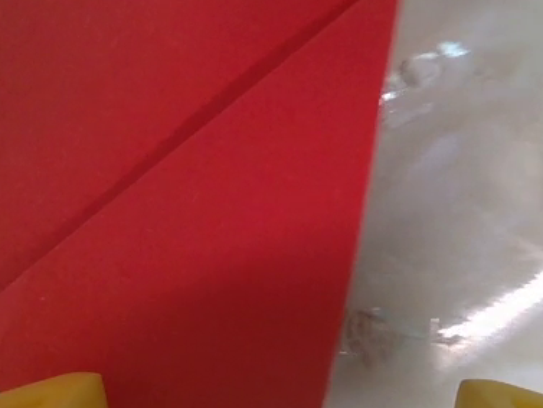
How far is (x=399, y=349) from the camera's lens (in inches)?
4.86

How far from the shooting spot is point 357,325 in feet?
0.40

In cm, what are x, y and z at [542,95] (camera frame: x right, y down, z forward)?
(5.8, -2.3, 12.0)

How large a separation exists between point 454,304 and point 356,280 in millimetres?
22

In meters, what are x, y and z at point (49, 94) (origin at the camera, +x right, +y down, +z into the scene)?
(-0.041, -0.020, 0.104)

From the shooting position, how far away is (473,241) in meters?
0.12

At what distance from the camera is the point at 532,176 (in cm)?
12.2

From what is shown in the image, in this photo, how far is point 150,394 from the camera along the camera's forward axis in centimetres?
10.3

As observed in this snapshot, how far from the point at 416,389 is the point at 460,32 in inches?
3.06

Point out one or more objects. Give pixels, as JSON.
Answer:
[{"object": "folded red paper", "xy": [143, 134]}]

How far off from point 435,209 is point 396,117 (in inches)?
0.84

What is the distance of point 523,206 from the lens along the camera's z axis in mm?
122

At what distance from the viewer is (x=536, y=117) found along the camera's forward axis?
0.396 feet

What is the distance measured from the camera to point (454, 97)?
0.12m

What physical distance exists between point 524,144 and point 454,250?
0.089ft
